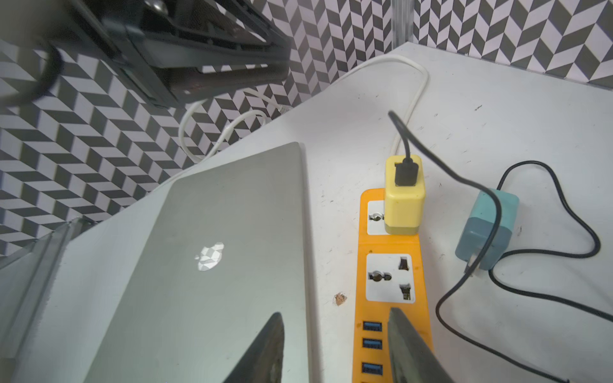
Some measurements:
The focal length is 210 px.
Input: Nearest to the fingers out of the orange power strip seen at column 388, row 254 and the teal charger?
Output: The orange power strip.
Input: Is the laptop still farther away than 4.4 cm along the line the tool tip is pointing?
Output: Yes.
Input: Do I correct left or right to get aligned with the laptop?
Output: Left.
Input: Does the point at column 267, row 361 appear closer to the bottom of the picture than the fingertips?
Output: Yes.
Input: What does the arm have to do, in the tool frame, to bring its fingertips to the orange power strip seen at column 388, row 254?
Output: 4.7 cm right, 2.0 cm down and 6.6 cm forward.
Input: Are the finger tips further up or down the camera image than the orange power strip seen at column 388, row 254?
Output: Down.
